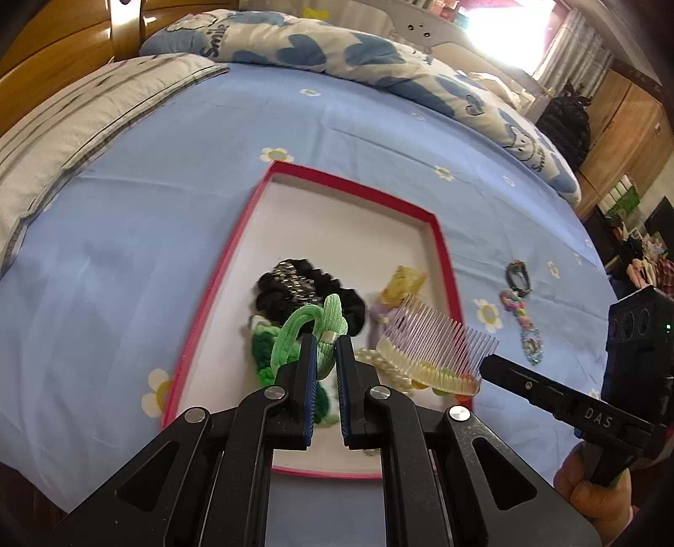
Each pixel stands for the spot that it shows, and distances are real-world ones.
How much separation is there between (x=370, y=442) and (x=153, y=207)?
0.900 ft

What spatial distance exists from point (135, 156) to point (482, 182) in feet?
2.156

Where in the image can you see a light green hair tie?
(311, 324)

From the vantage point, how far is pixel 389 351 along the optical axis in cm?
16.5

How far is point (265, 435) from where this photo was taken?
2.39 inches

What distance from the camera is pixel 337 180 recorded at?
11.38 inches

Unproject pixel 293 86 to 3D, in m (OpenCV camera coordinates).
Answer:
(-0.075, -0.452, 0.493)

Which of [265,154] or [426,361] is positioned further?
[265,154]

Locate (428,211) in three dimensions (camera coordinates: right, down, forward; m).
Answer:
(0.130, -0.082, 0.303)

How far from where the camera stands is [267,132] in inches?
13.65

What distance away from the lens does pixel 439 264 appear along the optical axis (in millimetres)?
270

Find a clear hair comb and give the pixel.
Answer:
(434, 349)

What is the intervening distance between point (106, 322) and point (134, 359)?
4.2cm

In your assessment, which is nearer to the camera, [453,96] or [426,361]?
[426,361]

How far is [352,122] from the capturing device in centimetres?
44.3

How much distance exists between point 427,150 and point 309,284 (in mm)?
453

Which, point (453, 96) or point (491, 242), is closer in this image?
point (491, 242)

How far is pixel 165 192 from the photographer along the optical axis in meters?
0.234

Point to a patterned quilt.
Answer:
[337,46]

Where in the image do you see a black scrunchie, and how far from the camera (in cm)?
[294, 286], 19.4 cm

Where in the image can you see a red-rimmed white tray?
(439,235)

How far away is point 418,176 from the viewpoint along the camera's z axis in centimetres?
39.3
